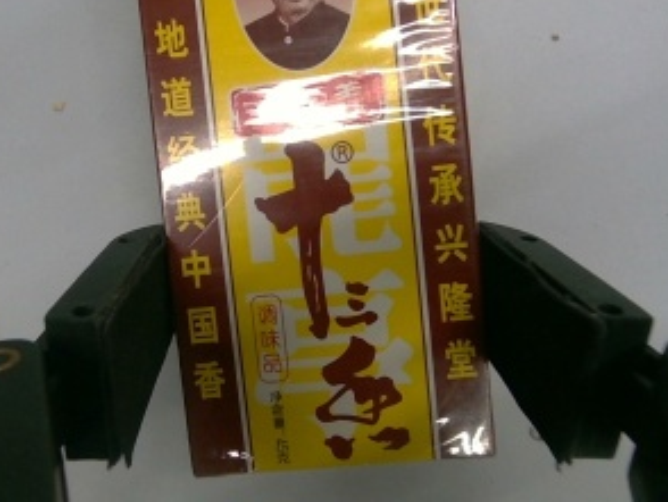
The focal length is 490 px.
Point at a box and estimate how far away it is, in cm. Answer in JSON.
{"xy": [301, 44], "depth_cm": 9.1}
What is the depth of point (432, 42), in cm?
8.9
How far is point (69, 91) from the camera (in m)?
0.120
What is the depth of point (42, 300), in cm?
12.2
